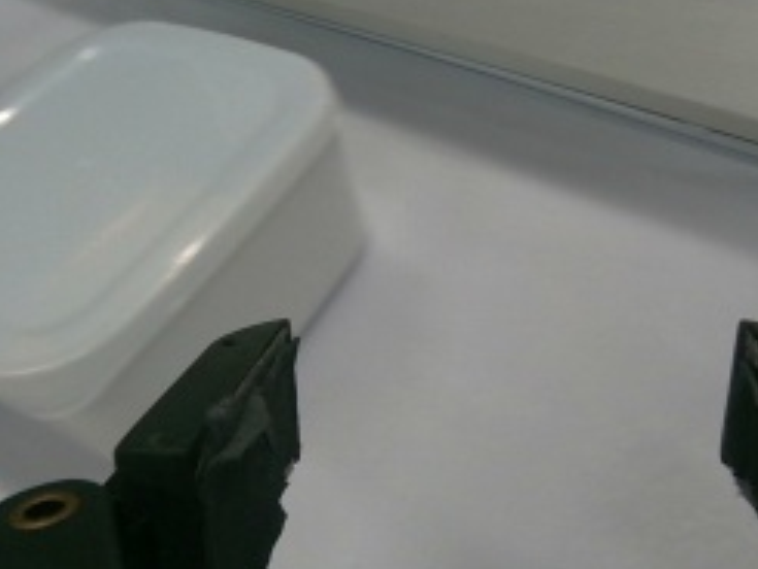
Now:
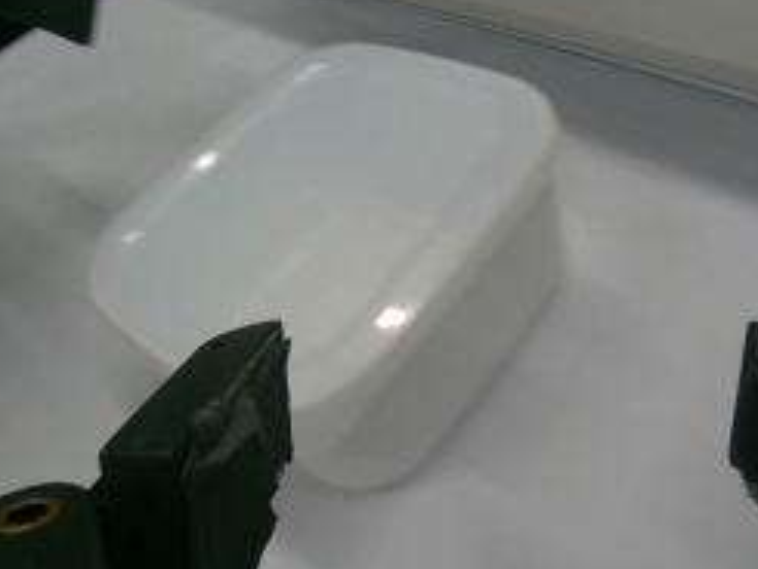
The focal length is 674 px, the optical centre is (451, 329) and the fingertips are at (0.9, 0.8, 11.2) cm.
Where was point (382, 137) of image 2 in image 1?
[163, 109]
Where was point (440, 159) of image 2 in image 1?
[218, 127]
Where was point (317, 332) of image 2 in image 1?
[80, 293]
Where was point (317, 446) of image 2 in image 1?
[80, 406]
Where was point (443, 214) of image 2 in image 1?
[216, 180]
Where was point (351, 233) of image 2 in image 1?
[124, 198]
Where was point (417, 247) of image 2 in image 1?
[187, 209]
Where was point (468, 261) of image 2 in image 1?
[239, 221]
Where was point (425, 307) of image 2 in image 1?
[192, 264]
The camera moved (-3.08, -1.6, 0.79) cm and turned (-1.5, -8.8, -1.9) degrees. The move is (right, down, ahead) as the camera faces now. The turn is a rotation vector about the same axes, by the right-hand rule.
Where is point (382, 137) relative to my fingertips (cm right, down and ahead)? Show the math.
In image 1: (163, 109)
Lens distortion: small
Corrected for the turn = (163, 109) rotated by (1.5, 8.8, 1.9) degrees = (284, 94)
Shift in x = 284 - 382 = -98 px
Pixels from centre = 284 - 451 = -167 px
Depth = (focal length * move right - pixels from centre * move ahead) / shift = (674 * (-3.08) - (-167) * 0.79) / (-98) = (-2075.92 - (-131.93)) / (-98) = -1943.99 / (-98) = 19.8 cm
Right of the camera = (x - centre x) * depth / focal length = (382 - 451) * 19.8 / 674 = -2.0 cm
Down from the camera = (y - centre y) * depth / focal length = (137 - 329) * 19.8 / 674 = -5.6 cm
Offset = (right, down, depth) - fingertips = (-2.0, -5.6, 19.8) - (0.9, 0.8, 11.2) = (-2.9, -6.4, 8.6) cm
If I closed now, would that point be between the fingertips? no
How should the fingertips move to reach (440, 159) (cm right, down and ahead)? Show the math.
In image 1: (218, 127)
Lens distortion: small
Corrected for the turn = (218, 127) rotated by (1.5, 8.8, 1.9) degrees = (334, 110)
Shift in x = 334 - 440 = -106 px
Pixels from centre = 334 - 451 = -117 px
Depth = (focal length * move right - pixels from centre * move ahead) / shift = (674 * (-3.08) - (-117) * 0.79) / (-106) = (-2075.92 - (-92.43)) / (-106) = -1983.49 / (-106) = 18.7 cm
Right of the camera = (x - centre x) * depth / focal length = (440 - 451) * 18.7 / 674 = -0.3 cm
Down from the camera = (y - centre y) * depth / focal length = (159 - 329) * 18.7 / 674 = -4.7 cm
Offset = (right, down, depth) - fingertips = (-0.3, -4.7, 18.7) - (0.9, 0.8, 11.2) = (-1.2, -5.5, 7.5) cm
If I closed now, would that point be between the fingertips? no
